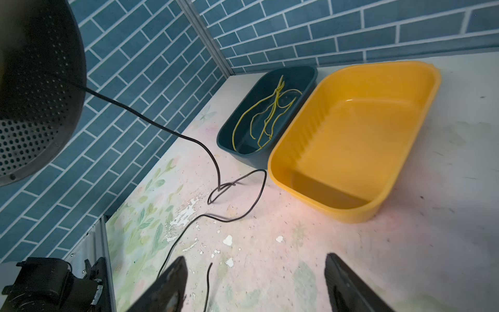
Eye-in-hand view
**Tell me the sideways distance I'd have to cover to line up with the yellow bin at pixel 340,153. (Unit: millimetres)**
right: 151

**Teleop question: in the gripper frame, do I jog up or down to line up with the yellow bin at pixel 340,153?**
down

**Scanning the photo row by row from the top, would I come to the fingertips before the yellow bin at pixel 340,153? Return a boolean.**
false

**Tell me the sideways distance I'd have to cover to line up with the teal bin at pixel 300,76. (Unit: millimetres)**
right: 115

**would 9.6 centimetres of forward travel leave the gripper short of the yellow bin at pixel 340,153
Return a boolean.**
true

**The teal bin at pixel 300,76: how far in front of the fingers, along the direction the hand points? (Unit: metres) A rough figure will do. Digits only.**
0.39

